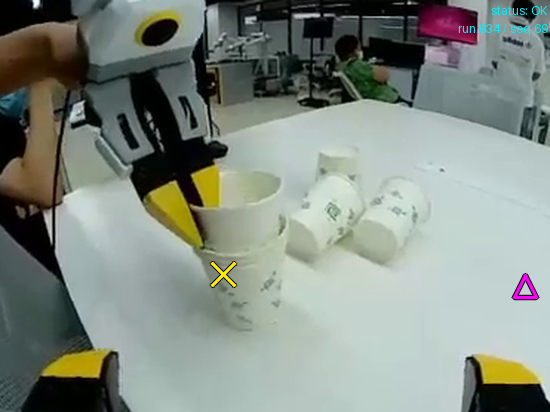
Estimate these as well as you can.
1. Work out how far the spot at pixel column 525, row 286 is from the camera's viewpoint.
0.261 m.
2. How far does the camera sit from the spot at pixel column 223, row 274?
0.213 m.
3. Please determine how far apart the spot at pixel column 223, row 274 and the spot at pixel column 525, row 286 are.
0.326 m.
